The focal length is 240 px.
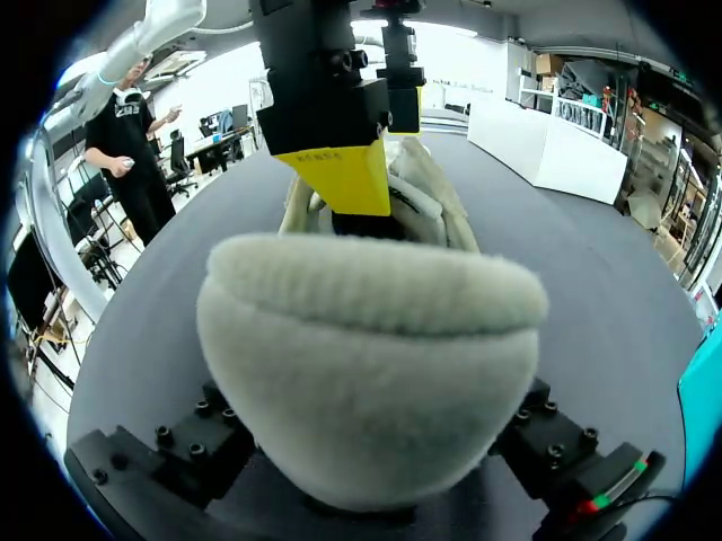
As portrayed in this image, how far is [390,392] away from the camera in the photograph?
0.036 meters

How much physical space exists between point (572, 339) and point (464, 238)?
141mm

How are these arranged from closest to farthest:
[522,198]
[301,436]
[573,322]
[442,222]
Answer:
[301,436], [442,222], [573,322], [522,198]

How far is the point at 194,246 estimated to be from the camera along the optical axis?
0.760 ft

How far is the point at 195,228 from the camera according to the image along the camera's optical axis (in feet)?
0.873

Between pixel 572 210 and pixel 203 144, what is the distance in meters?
2.171

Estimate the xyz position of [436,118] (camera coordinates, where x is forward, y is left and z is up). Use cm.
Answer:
(111.2, -33.3, 91.1)

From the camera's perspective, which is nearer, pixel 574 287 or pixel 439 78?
pixel 574 287

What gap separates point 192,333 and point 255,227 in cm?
15.0

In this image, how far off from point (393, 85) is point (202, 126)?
4.696 meters

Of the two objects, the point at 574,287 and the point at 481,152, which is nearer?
the point at 574,287

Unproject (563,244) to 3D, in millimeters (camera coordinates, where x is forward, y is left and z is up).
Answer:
(223, -227, 41)

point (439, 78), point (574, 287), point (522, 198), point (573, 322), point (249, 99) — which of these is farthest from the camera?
point (439, 78)

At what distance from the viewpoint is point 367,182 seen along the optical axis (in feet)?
0.212

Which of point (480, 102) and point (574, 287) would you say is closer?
point (574, 287)

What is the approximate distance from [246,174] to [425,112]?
153.3cm

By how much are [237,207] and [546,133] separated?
51.8 centimetres

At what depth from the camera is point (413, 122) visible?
0.417ft

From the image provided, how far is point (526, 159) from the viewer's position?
0.353 m

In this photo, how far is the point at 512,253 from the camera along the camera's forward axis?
0.684 feet

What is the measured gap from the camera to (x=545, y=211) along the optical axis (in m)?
0.283

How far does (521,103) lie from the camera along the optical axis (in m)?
2.955

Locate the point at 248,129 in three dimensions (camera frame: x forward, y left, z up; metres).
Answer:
(1.613, 1.180, 1.356)
